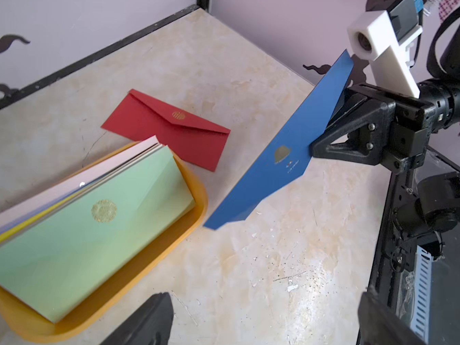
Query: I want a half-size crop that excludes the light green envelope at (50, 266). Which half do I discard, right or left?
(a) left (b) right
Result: (a) left
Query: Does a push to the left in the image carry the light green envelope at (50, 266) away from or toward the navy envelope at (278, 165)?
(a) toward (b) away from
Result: (b) away from
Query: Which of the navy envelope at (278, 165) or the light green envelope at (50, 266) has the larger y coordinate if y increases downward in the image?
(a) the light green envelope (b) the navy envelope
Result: (a) the light green envelope
